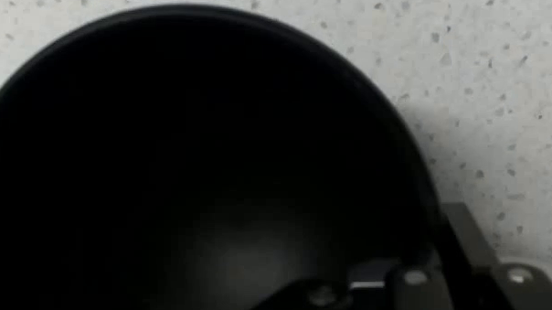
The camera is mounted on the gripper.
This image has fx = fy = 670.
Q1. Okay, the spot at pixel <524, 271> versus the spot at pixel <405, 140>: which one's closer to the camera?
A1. spot at pixel <524, 271>

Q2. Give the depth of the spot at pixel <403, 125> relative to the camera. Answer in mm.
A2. 155

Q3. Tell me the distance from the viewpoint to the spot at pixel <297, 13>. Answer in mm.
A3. 220

